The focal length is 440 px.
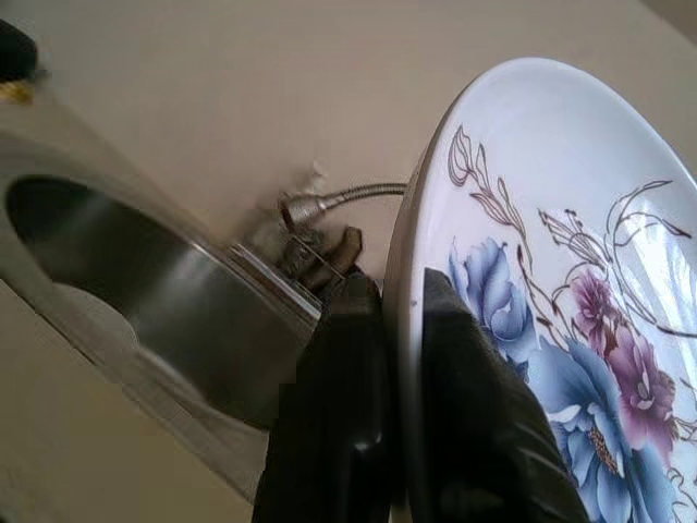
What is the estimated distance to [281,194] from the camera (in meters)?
0.714

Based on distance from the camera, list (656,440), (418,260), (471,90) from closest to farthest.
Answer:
(418,260) < (471,90) < (656,440)

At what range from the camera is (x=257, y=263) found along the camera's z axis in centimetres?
63.6

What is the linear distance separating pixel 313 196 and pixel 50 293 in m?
0.499

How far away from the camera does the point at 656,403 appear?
15.9 cm

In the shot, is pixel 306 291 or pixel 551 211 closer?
pixel 551 211

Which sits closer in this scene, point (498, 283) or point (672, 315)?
point (498, 283)

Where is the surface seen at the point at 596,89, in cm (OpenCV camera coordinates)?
(8.8, -5.9, 15.7)

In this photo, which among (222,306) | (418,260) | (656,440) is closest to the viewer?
(418,260)

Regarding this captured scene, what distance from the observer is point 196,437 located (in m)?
0.214

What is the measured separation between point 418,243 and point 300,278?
579mm

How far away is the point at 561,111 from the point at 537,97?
0.66 inches

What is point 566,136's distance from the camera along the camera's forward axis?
16.2cm

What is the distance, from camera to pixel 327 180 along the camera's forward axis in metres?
0.712

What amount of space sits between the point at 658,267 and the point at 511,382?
15.7 cm

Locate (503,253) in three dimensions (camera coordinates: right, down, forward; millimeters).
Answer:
(48, -1, 135)

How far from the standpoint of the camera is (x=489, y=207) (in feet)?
0.445

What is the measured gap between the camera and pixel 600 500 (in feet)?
0.395

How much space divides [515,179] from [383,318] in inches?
3.74

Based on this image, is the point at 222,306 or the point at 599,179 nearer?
the point at 599,179

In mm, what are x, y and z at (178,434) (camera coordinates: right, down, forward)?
(-81, 84, 208)

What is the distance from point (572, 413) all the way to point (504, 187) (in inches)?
2.83

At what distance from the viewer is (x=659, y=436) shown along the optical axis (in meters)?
0.151
